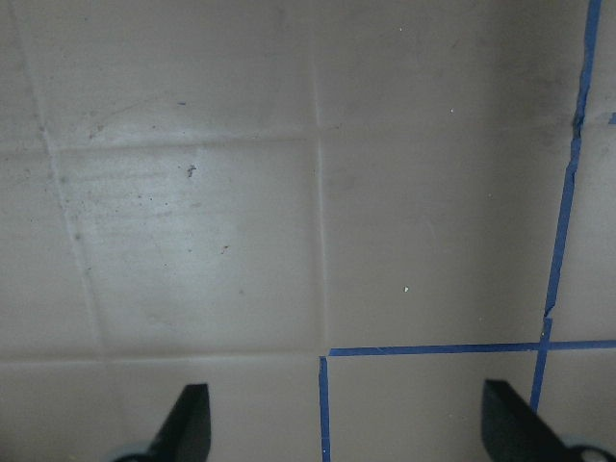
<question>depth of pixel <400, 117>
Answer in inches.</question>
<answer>15.8 inches</answer>
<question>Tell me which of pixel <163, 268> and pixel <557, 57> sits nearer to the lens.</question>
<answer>pixel <557, 57></answer>
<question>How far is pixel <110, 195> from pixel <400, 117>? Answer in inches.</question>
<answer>11.4 inches</answer>
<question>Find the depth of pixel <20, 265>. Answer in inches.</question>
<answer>18.3 inches</answer>
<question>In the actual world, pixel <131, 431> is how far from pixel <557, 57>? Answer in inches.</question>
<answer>23.9 inches</answer>
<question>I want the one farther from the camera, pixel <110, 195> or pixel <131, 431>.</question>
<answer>pixel <131, 431></answer>
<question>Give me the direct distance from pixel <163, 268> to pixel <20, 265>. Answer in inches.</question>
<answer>6.0 inches</answer>
